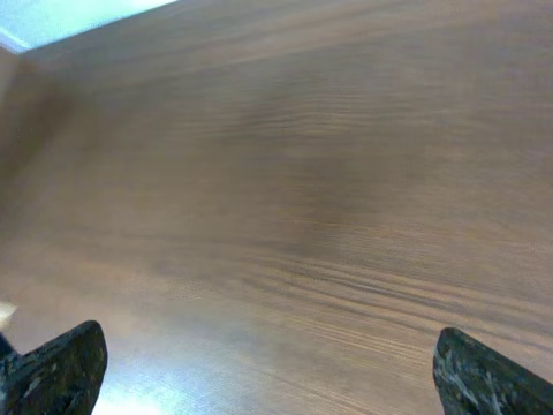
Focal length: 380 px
**Question:** Depth-wise, which is further back, the spot at pixel (177, 397) or the spot at pixel (233, 107)?
**Answer:** The spot at pixel (233, 107)

**Question:** what is distance of the spot at pixel (369, 164) to the camera
**Answer:** 13 in

**Question:** Could you check if the spot at pixel (322, 262) is closer to the camera than 10 in?
**Answer:** No

**Question:** The spot at pixel (514, 36) or the spot at pixel (537, 389), farther from camera?
**Answer:** The spot at pixel (514, 36)

**Question:** Give me the range from the camera to the spot at pixel (184, 82).
**Answer:** 21 in

